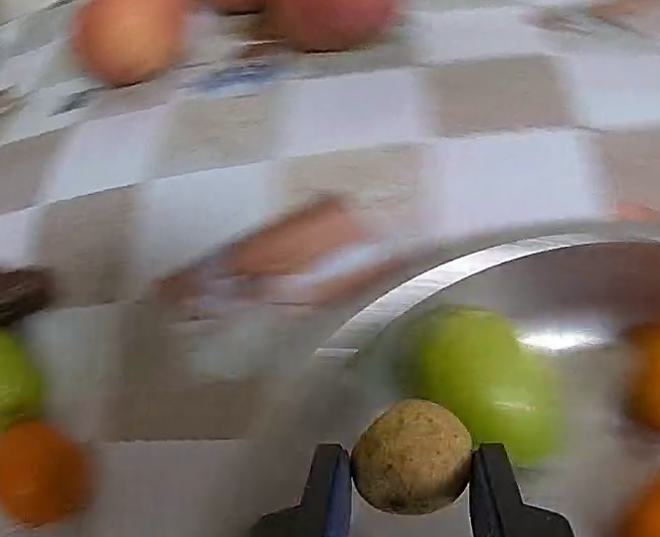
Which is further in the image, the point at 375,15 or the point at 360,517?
the point at 375,15

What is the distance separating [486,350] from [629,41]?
21.3cm

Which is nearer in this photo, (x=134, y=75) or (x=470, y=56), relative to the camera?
(x=470, y=56)

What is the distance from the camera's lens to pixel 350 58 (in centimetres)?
30.7

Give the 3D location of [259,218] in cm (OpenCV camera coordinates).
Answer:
(-2.9, -2.1, 25.2)

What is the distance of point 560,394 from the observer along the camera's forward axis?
0.619 ft

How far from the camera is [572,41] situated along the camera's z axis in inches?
11.13

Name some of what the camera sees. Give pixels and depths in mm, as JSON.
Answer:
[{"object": "orange", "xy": [35, 473], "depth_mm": 186}, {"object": "green fruit", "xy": [484, 384], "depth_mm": 164}, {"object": "small tan round fruit", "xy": [412, 458], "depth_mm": 115}]

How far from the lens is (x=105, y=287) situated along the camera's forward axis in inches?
10.06

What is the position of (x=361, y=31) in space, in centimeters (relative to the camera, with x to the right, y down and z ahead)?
(1.4, -12.1, 29.5)

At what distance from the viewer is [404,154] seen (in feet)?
0.824

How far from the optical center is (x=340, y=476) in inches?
4.24

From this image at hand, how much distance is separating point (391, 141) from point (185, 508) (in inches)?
6.61

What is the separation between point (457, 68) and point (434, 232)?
0.101 meters

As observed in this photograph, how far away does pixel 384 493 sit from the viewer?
0.117 metres

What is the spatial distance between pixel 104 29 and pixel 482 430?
28.4 cm

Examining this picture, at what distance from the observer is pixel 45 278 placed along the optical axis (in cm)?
25.2

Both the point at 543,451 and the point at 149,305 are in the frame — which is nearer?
the point at 543,451
